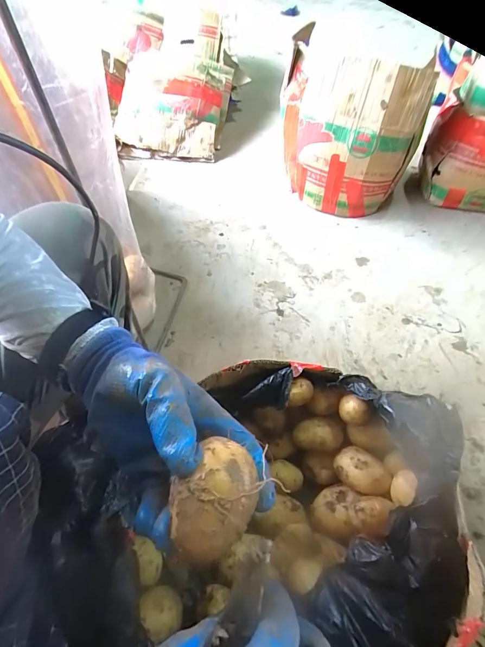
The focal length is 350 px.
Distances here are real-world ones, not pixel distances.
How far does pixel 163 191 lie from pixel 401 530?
4.089ft

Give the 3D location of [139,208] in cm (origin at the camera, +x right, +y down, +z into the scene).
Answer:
(-31.4, -35.0, 108.1)

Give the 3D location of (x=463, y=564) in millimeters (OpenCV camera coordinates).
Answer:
(239, 260, 383)

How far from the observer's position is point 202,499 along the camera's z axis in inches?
7.83

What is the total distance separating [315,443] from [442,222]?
0.848m

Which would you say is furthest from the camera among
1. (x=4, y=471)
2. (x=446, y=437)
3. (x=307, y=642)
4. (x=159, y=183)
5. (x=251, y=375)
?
(x=159, y=183)

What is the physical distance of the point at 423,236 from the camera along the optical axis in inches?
40.88

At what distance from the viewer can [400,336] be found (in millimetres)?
832

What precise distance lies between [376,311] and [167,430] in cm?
76.2

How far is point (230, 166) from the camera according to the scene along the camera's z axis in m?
1.251

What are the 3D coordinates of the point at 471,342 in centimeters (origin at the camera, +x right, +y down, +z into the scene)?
(53.1, 4.3, 81.9)

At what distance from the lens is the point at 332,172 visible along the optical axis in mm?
996

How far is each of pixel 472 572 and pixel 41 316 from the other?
491mm

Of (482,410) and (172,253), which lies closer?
(482,410)

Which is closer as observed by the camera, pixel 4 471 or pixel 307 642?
pixel 307 642

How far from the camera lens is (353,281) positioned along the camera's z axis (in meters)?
0.932

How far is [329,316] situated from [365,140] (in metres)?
0.490

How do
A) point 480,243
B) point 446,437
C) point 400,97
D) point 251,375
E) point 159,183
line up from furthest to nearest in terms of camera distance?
point 159,183, point 480,243, point 400,97, point 251,375, point 446,437

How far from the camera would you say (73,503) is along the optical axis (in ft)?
1.374

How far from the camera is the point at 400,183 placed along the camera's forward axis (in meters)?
1.155

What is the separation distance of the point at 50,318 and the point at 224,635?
240 mm

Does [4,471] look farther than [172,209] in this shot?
No

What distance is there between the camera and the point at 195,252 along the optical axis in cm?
101.5
